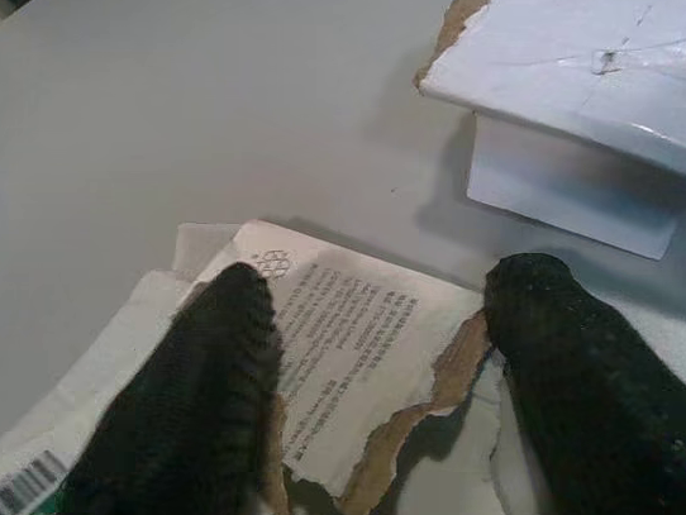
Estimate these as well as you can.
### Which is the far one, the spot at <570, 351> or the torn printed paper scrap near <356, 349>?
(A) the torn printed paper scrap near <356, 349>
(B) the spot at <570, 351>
(A)

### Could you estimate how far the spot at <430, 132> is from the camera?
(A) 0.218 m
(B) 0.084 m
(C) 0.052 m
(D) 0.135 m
(D)

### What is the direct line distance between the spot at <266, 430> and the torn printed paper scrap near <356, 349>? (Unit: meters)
0.022 m

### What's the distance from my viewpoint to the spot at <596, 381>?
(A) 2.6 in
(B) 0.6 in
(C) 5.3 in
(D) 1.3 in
(A)

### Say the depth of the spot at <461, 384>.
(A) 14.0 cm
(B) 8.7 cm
(B)

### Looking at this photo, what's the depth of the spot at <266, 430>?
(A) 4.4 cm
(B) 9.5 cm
(B)

